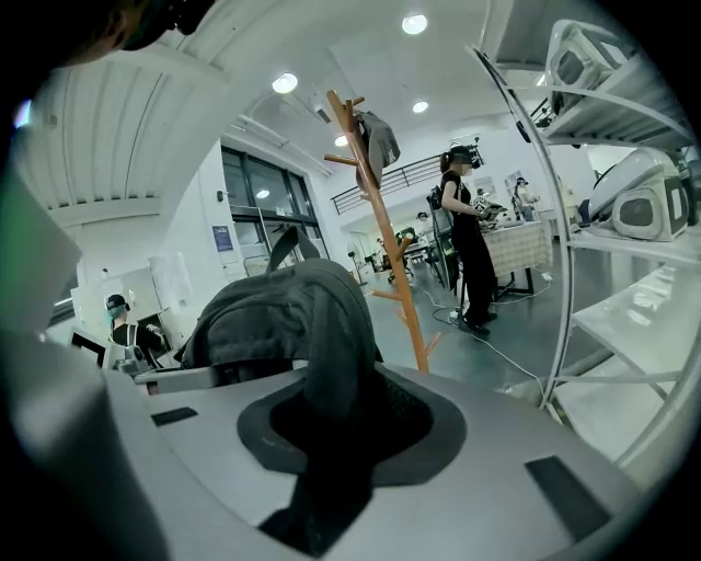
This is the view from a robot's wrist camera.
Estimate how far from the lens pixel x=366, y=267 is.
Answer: ~5.89 m.
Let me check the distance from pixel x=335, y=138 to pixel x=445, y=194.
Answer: ~5.60 m.
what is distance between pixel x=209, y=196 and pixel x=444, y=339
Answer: ~3.87 m.
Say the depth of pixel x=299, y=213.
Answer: ~4.92 m.
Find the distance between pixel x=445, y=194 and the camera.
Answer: ~0.98 m.
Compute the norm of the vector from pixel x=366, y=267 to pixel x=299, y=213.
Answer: ~2.94 m.
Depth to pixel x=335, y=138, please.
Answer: ~4.49 m.
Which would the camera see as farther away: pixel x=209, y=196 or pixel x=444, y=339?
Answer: Pixel x=209, y=196.
